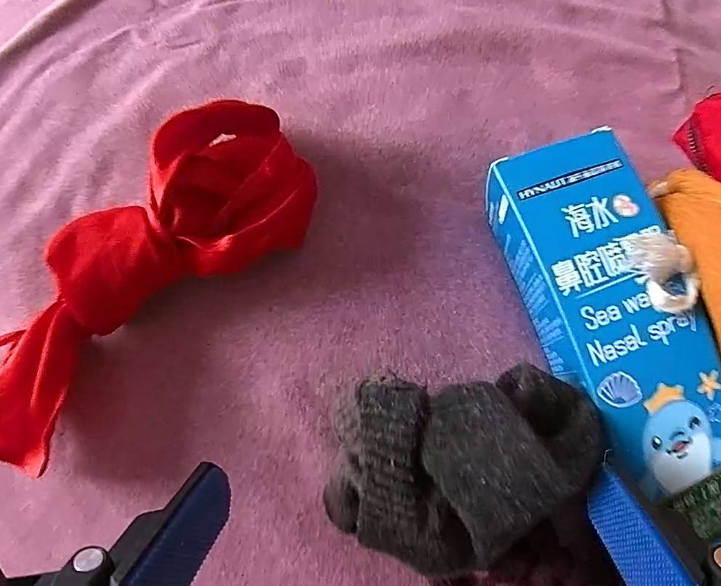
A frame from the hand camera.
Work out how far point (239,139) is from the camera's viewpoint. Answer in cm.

roughly 13.7 centimeters

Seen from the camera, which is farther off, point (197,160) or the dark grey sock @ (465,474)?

point (197,160)

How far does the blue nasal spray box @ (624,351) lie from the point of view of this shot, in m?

roughly 0.110 meters

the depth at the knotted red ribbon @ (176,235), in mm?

roughly 129 millimeters

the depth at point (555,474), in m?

roughly 0.085 meters

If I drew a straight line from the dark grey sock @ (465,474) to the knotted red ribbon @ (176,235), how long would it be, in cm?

roughly 10.6 centimeters

